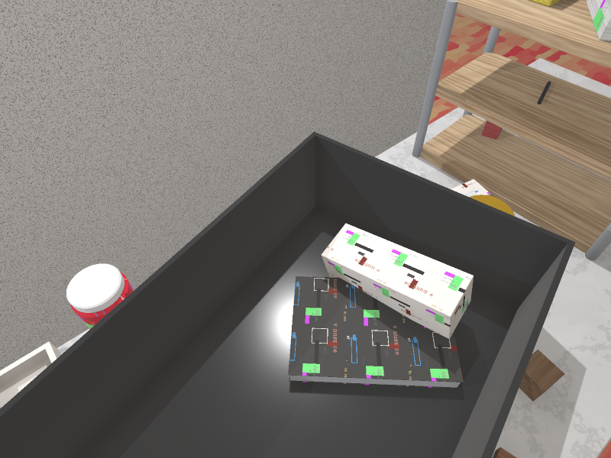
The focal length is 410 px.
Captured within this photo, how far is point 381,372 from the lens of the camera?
55.8 cm

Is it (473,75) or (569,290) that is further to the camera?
(473,75)

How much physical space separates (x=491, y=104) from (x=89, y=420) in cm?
77.5

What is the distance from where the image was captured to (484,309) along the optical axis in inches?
25.33

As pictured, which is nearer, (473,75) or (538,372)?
(538,372)

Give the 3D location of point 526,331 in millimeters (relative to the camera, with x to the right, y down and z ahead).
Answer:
(253, 117, 471)

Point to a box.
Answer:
[400,278]

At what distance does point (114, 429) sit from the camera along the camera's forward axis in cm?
54.2

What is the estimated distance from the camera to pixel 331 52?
104.5 centimetres

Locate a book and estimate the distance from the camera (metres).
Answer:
(363, 340), 0.587 metres

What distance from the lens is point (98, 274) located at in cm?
55.3

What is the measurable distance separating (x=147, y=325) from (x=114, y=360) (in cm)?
5.3

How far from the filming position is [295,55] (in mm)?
974

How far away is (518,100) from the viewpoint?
2.379ft

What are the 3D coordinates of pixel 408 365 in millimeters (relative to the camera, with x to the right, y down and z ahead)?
(140, 186, 563)

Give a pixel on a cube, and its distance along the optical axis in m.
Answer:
(539, 375), 0.538 m

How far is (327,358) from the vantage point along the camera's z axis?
57.2 cm

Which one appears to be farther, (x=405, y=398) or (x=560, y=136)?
(x=560, y=136)

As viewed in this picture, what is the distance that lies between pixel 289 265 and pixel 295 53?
21.51 inches

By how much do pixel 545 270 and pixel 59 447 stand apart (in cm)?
65.5
